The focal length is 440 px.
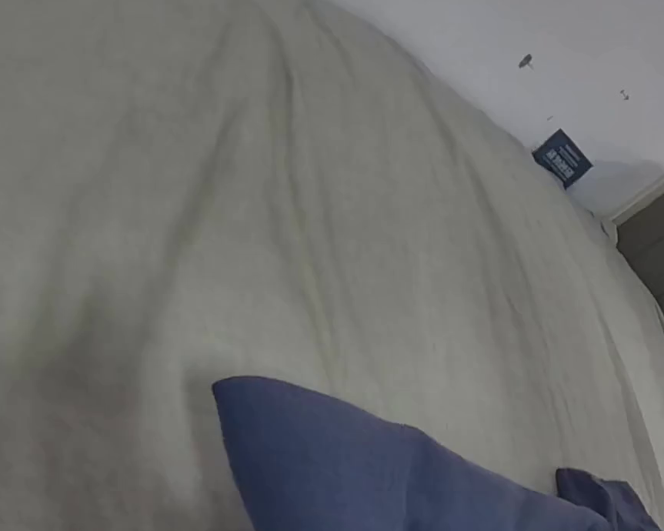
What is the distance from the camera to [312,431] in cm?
11.7

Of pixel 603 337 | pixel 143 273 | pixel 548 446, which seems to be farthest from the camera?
pixel 603 337

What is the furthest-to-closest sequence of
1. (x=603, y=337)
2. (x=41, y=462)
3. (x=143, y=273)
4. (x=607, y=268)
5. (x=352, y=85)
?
1. (x=607, y=268)
2. (x=603, y=337)
3. (x=352, y=85)
4. (x=143, y=273)
5. (x=41, y=462)

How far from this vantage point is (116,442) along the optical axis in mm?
119

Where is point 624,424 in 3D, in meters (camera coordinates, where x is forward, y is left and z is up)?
(0.400, -0.333, -0.159)

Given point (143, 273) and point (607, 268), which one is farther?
point (607, 268)

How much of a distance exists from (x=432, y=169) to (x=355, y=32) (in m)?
0.427

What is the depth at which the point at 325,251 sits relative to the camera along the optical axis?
0.241m

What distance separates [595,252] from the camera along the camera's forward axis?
2.710 ft

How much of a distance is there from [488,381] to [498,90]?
1.044 meters

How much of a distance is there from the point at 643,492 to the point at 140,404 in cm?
48.8

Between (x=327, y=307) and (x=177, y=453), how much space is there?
0.107 m

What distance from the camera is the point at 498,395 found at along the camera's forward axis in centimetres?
26.5

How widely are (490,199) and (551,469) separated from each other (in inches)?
12.93

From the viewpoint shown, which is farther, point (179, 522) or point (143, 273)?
point (143, 273)

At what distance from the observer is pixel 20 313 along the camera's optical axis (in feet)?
0.413

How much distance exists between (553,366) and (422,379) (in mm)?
196

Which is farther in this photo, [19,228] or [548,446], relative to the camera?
[548,446]

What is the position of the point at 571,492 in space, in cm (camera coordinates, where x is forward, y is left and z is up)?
(24.6, -17.0, -15.0)

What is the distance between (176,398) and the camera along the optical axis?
0.461 ft

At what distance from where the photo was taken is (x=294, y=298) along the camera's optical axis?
0.205 metres

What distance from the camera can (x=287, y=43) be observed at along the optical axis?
0.432m

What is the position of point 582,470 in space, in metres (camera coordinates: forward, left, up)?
(0.286, -0.205, -0.153)
